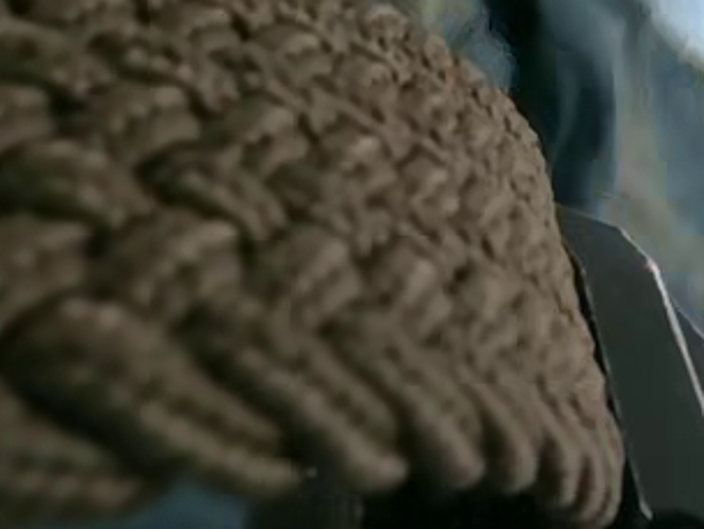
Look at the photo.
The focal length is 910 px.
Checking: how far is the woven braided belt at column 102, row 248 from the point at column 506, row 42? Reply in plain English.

About 12.5 in apart.

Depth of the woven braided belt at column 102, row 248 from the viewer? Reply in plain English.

1.9 in from the camera.

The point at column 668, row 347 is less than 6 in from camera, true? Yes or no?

yes

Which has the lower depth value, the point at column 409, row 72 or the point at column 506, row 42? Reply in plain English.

Looks like the point at column 409, row 72.

